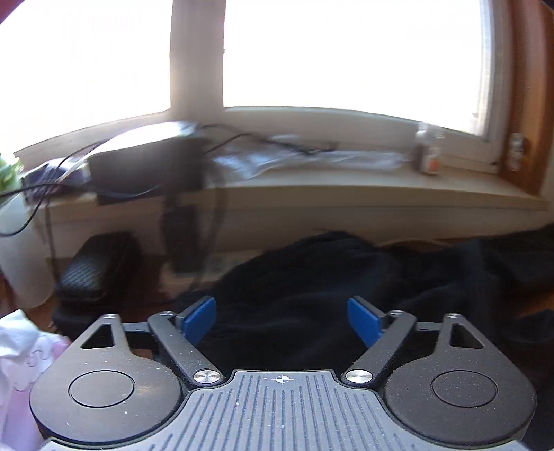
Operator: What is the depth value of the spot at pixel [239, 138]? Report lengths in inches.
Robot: Approximately 13.4 in.
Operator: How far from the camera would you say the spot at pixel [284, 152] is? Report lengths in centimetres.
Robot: 31.7 cm.
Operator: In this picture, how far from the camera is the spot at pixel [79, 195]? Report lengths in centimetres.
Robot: 24.0 cm, roughly.
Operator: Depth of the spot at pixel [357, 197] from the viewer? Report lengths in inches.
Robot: It's roughly 11.6 in from the lens.
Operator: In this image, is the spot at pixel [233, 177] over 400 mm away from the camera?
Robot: No.
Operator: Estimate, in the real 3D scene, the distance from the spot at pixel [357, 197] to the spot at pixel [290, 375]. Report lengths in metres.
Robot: ~0.264 m
